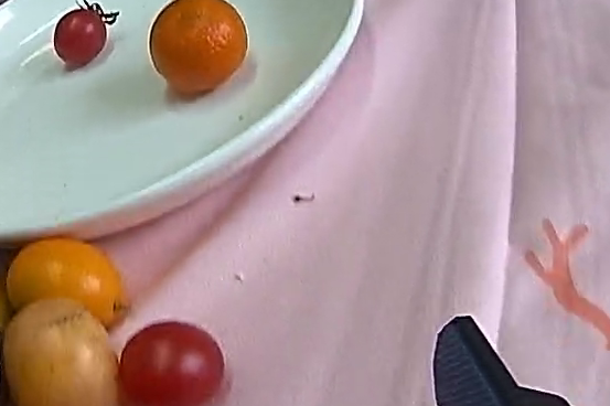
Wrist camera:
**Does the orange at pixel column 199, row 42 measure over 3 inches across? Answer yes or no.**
no

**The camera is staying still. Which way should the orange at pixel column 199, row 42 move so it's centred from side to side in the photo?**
right

